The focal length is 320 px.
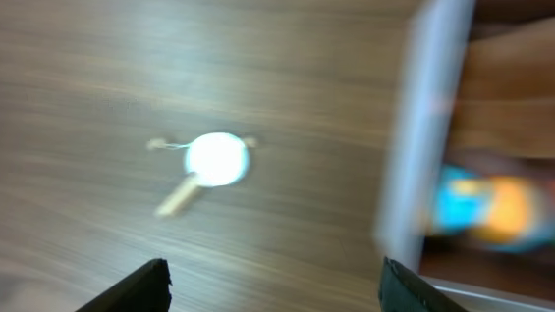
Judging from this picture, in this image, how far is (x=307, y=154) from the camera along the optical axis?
299 millimetres

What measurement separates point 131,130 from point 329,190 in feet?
0.69

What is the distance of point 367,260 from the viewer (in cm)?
29.6

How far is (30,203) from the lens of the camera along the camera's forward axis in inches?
14.21

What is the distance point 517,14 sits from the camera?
23.7 cm

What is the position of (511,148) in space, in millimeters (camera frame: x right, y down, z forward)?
(161, -5, 217)

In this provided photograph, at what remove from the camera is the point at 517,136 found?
0.691 ft

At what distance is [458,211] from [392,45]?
154 mm

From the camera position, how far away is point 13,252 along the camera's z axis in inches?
14.61

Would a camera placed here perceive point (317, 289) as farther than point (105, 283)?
No

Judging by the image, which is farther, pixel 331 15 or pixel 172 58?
pixel 172 58

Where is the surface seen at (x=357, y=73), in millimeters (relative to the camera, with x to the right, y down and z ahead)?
(71, -74, 285)

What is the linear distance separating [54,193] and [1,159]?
0.258 feet

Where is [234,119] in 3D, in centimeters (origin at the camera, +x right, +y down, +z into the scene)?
(-4.2, -3.5, 30.9)

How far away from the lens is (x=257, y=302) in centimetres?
32.0

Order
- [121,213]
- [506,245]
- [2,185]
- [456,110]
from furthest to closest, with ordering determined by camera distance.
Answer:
1. [2,185]
2. [121,213]
3. [506,245]
4. [456,110]

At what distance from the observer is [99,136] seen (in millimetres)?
337

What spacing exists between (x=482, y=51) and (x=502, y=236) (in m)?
0.16

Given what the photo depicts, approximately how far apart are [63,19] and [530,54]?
1.352 ft

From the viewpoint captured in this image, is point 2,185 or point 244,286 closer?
point 244,286

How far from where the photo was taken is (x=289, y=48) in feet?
0.96

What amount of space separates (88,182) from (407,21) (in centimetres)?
35.6

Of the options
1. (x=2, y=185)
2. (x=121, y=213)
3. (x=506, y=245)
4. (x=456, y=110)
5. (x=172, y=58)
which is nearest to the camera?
(x=456, y=110)
